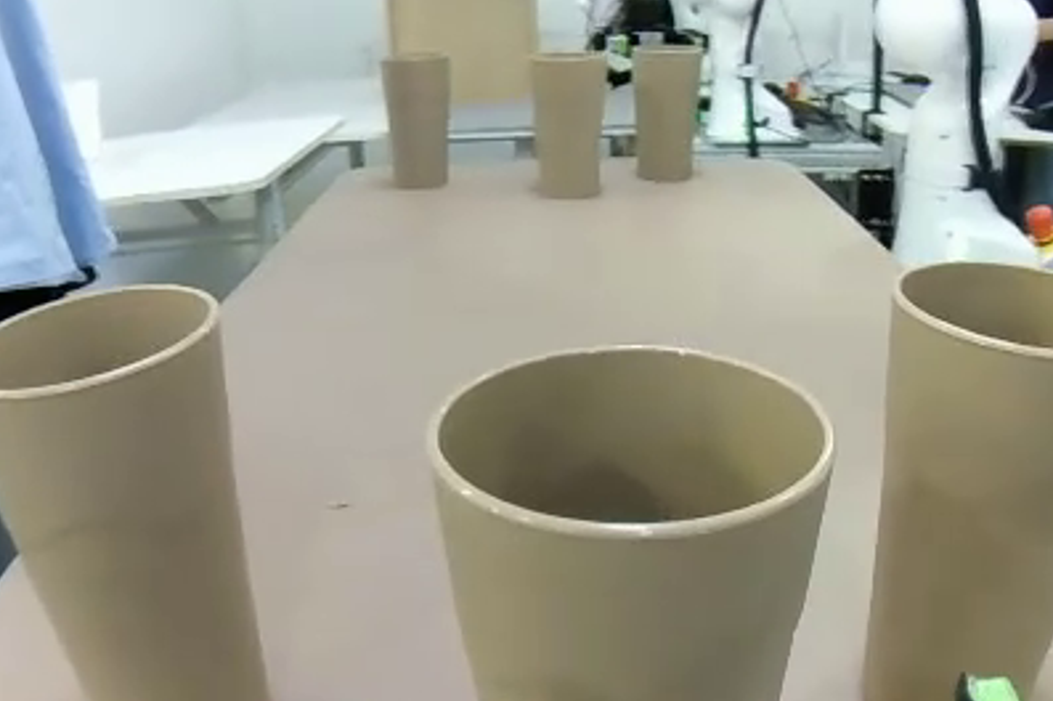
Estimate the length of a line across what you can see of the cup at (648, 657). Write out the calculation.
Real size: about 7.1 cm
Endpoints: (460, 621), (780, 683)
Size in the image = sqrt((780 - 460)^2 + (683 - 621)^2) = 326 px
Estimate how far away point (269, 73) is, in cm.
344.0
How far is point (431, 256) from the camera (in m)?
0.863
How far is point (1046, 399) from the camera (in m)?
0.244
